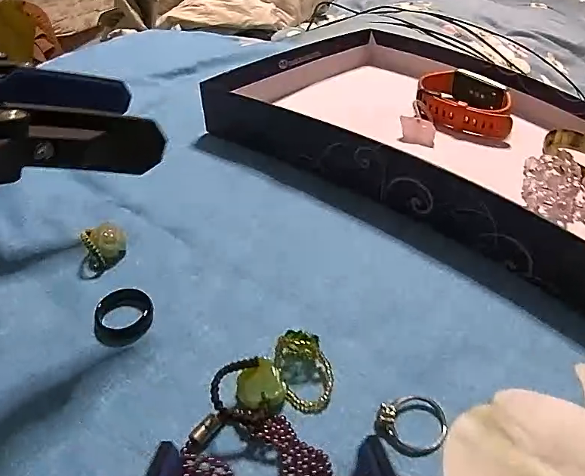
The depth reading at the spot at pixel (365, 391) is 13.6 centimetres.
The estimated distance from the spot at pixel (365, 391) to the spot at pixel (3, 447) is 11.9 centimetres.
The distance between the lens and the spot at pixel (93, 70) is 40.5 centimetres.
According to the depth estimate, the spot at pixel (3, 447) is 11.5 centimetres from the camera.
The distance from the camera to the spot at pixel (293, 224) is 20.3 centimetres.
